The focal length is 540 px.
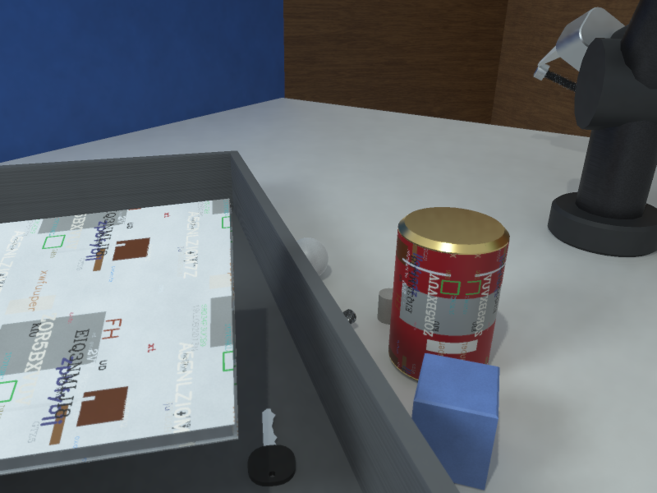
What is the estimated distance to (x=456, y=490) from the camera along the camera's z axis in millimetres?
210

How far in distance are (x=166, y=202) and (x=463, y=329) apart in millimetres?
420

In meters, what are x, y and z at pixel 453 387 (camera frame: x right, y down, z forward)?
(0.069, 0.078, 0.299)

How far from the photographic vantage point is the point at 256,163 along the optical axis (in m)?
0.879

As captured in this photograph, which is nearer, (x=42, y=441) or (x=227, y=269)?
(x=42, y=441)

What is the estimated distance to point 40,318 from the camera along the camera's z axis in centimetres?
28.0

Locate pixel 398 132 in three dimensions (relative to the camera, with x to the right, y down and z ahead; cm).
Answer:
(14.2, -23.0, 109.4)

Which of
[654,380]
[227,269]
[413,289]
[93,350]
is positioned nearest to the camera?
[93,350]

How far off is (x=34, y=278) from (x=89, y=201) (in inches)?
13.56

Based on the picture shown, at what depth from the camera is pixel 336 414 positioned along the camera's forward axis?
32.8cm

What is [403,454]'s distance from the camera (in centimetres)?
23.2

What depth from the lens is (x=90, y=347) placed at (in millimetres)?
265

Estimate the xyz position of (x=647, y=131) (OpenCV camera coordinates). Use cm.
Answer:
(32.1, -11.6, 54.5)

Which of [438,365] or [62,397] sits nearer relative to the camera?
[62,397]

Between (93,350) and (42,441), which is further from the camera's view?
(93,350)

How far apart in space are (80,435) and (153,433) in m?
0.031

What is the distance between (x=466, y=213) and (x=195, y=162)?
36.9 cm

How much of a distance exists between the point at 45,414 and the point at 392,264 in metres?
0.374

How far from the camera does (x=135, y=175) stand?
625 millimetres

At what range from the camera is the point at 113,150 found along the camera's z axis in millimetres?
931

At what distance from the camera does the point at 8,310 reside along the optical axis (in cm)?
28.5

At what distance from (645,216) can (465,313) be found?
36.3 cm

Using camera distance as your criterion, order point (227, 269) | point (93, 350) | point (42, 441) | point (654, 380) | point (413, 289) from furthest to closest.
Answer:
point (654, 380) > point (413, 289) > point (227, 269) > point (93, 350) > point (42, 441)
